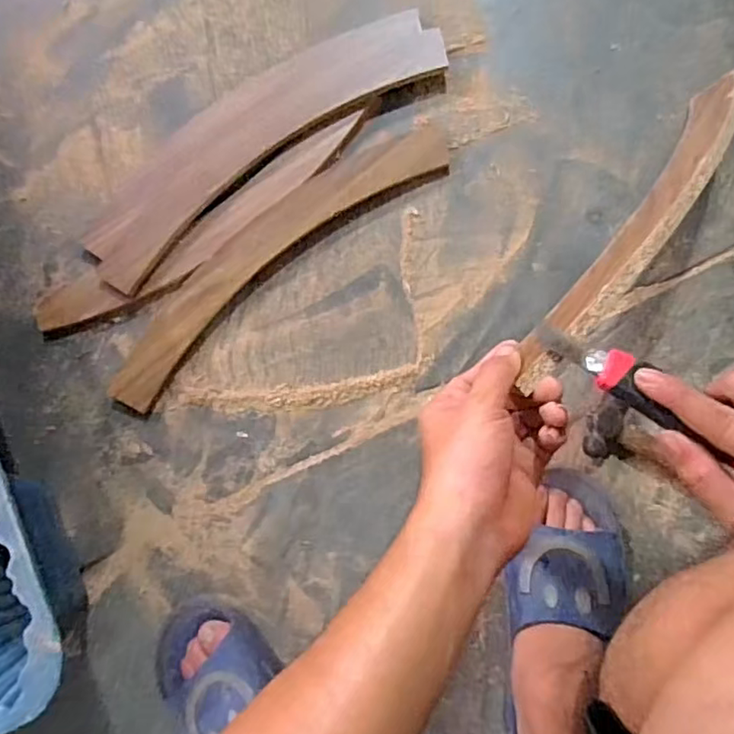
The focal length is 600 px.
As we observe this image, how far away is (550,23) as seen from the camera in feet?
2.135

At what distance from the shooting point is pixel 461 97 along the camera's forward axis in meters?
0.649

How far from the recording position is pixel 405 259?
63.6 centimetres

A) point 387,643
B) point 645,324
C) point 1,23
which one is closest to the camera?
point 387,643

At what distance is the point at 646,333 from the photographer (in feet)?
1.991

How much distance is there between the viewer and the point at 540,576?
0.536 metres

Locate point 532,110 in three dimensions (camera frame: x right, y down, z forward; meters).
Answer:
(0.179, -0.277, 0.645)

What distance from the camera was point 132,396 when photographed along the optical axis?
65.2 cm

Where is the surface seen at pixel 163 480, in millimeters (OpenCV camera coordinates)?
(-219, 122, 643)

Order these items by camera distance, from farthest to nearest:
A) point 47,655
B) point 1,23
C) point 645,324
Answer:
point 1,23 > point 645,324 > point 47,655

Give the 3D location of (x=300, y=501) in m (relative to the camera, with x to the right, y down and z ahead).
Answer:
(-0.070, 0.140, 0.627)

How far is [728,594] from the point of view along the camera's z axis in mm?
229

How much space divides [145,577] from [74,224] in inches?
15.86

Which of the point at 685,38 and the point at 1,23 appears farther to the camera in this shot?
the point at 1,23

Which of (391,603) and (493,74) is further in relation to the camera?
(493,74)

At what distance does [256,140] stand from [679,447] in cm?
51.5

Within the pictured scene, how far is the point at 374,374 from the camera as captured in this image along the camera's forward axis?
24.84 inches

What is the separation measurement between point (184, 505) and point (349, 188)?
383 mm

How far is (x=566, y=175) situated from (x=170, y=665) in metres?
0.647

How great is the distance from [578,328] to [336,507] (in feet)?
1.086

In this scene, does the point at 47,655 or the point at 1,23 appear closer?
the point at 47,655

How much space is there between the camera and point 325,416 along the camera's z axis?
2.058 feet

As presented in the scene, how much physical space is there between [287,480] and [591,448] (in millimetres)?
307
